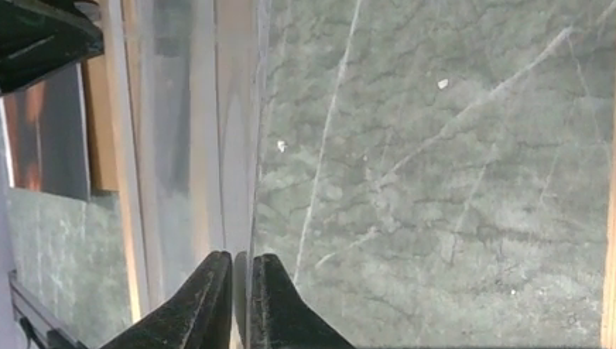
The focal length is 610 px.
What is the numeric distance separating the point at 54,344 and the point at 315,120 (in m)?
0.518

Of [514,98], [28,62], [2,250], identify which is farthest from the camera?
[2,250]

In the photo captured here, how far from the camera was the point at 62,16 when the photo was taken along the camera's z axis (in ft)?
1.169

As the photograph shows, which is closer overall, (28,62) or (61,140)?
(28,62)

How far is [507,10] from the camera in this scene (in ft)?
0.631

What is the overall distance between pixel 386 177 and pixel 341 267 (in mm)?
52

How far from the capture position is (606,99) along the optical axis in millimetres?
173

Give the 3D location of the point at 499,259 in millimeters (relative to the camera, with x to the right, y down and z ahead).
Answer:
(63, 28, 207)

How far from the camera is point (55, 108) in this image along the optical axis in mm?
540

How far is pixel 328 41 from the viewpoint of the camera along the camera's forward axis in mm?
256

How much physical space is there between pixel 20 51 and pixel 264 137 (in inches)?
6.67

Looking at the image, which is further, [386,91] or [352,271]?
[352,271]

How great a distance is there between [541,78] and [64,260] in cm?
54.5

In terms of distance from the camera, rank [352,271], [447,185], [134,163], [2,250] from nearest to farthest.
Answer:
[447,185] → [352,271] → [134,163] → [2,250]

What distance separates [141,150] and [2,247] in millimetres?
531

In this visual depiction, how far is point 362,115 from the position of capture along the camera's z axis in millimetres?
247

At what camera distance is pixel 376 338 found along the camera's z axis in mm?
260

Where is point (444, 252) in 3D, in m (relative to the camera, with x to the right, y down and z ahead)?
(0.049, 0.028, 0.225)

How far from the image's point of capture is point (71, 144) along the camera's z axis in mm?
516

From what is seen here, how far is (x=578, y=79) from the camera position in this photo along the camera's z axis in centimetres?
17.9

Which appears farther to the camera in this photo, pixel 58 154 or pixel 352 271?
pixel 58 154

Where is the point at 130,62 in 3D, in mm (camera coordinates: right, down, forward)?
(-116, -73, 396)
